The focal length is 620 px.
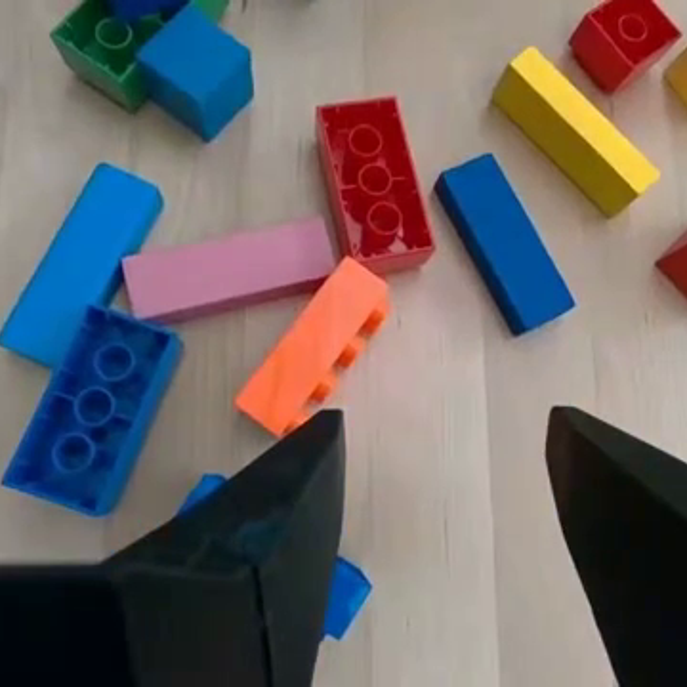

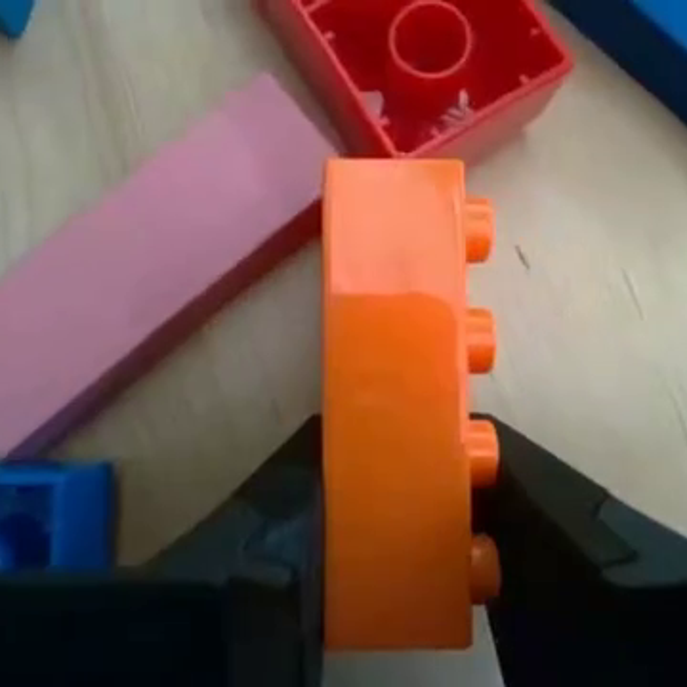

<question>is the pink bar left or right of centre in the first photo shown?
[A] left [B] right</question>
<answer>[A] left</answer>
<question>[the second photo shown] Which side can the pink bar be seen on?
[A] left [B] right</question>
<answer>[A] left</answer>
